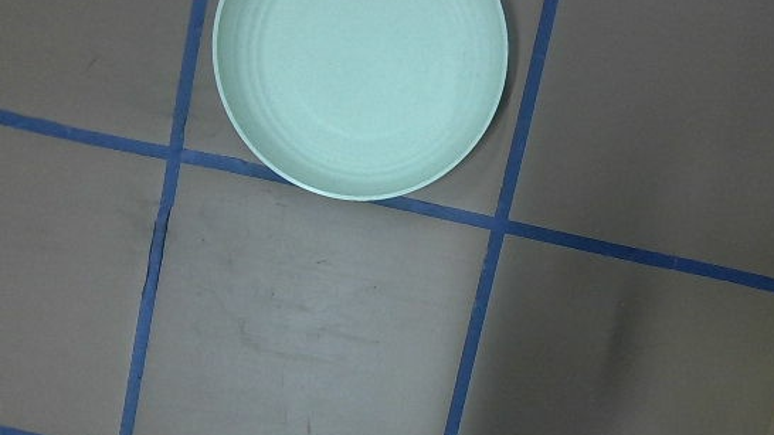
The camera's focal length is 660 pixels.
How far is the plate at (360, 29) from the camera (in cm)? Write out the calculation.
Physical size ≈ 20.0 cm
Edges: (214, 55), (506, 55)
Size in pixels = 506 - 214 = 292 px
Distance = focal length × physical size / size in pixels = 660 × 20.0 / 292 = 45.2 cm
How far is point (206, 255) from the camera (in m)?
0.49
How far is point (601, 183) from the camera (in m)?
0.47
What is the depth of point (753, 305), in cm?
48.0
